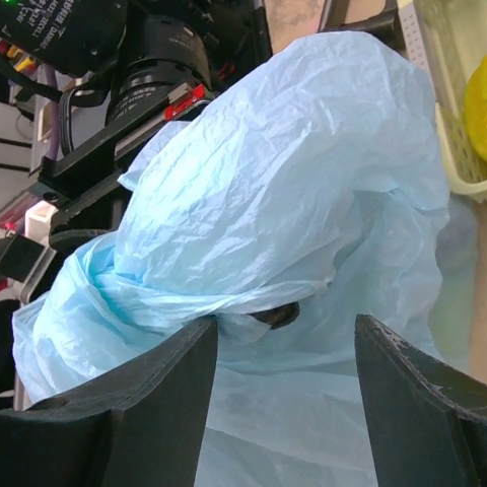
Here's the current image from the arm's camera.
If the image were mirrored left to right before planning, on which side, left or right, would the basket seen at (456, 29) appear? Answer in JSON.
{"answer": "left"}
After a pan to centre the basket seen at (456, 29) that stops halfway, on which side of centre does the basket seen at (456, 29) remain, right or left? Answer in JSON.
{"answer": "right"}
